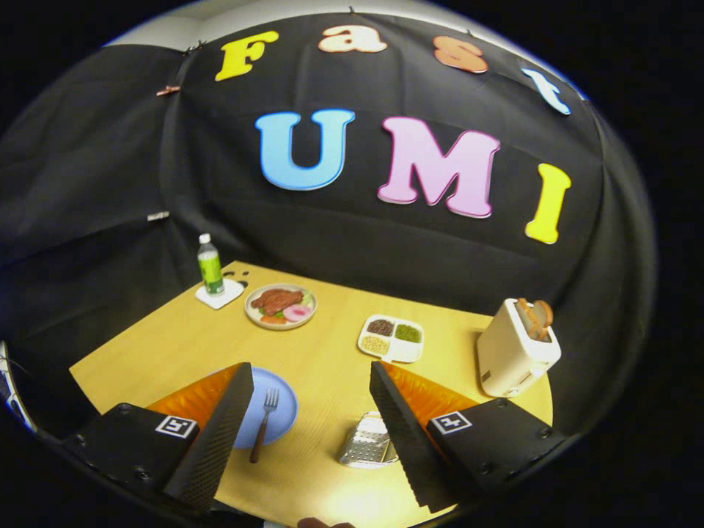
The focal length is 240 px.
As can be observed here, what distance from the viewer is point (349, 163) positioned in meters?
0.678

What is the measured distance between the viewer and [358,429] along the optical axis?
0.261 metres

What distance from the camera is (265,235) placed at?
852 millimetres

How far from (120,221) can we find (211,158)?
477 millimetres

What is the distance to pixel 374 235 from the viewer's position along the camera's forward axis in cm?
76.5

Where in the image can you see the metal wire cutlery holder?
(364,441)

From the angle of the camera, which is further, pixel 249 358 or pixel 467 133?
pixel 467 133

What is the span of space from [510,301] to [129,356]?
0.907 metres

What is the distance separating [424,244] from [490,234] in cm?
23.0

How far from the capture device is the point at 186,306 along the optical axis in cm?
57.2

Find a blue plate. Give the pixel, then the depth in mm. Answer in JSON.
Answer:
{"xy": [278, 412], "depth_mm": 321}

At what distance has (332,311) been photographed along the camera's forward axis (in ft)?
2.172

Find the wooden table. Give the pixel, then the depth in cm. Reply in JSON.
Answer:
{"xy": [314, 352], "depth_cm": 49.5}

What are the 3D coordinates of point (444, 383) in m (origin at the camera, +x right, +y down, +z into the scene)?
(0.210, 0.284, 0.425)

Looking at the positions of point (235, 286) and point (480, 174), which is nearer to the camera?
point (480, 174)

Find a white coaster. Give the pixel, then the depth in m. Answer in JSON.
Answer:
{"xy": [219, 294], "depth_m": 0.640}

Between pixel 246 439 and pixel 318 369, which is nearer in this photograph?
pixel 246 439

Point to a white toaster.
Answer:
[514, 348]

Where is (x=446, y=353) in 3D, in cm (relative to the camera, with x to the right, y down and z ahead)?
(24.1, 24.4, 51.9)

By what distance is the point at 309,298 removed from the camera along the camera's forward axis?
678mm

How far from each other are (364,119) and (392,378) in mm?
744

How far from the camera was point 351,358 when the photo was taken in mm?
488
